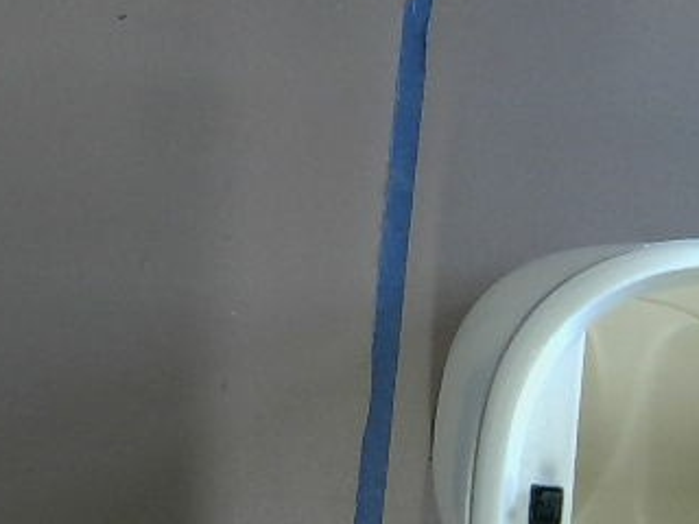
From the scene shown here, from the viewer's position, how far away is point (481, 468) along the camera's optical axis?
24.8 centimetres

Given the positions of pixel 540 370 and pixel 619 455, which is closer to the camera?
pixel 540 370

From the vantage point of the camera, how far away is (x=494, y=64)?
37.8 cm

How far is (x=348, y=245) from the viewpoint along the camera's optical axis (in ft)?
1.241

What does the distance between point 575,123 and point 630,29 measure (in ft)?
0.129

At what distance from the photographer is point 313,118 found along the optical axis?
0.376 m

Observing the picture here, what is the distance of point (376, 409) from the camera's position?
0.380 meters

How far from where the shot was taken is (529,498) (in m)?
0.250

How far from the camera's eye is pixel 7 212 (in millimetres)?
373

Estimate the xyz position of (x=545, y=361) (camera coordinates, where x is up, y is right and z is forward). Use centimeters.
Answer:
(-2.3, 4.6, 24.4)

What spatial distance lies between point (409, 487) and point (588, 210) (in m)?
0.122

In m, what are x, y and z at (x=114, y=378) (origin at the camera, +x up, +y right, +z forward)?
(-0.044, -0.089, 0.377)

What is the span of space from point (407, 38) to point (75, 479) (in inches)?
8.18

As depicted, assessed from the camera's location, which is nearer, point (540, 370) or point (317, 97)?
point (540, 370)

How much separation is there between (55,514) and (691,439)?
23.6 cm

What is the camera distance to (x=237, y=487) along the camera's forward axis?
0.379 m

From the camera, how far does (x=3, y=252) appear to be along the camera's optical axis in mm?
374

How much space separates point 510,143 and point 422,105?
35 millimetres

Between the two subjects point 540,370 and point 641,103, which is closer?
point 540,370

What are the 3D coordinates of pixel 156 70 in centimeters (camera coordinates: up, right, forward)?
(7.2, -7.3, 37.4)
